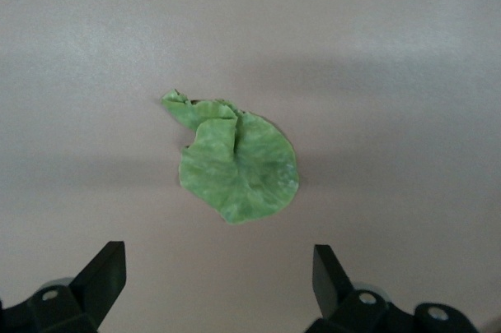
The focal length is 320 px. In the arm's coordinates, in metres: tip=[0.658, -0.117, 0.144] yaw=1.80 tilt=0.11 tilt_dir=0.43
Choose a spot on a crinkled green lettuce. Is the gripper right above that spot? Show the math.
Crinkled green lettuce: pixel (238, 166)
Where the gripper would land: (225, 177)
Offset right in the picture ≈ 0.012 m
Offset up in the picture ≈ 0.008 m
Picture right, in the arm's axes = (cos(yaw), sin(yaw)) = (cos(1.80), sin(1.80)) = (-0.227, 0.974)
Picture up, in the arm's axes = (-sin(yaw), cos(yaw)) = (-0.974, -0.227)
Move = offset right * picture right + offset up * picture up = 0.012 * (-0.227, 0.974) + 0.008 * (-0.974, -0.227) = (-0.011, 0.010) m
Goal = tip + move = (0.658, -0.117) + (-0.011, 0.010) = (0.647, -0.107) m
Distance to move = sqrt((-0.011)^2 + 0.010^2) = 0.015 m
Lined up (within 0.02 m)? 0.015 < 0.02, so yes
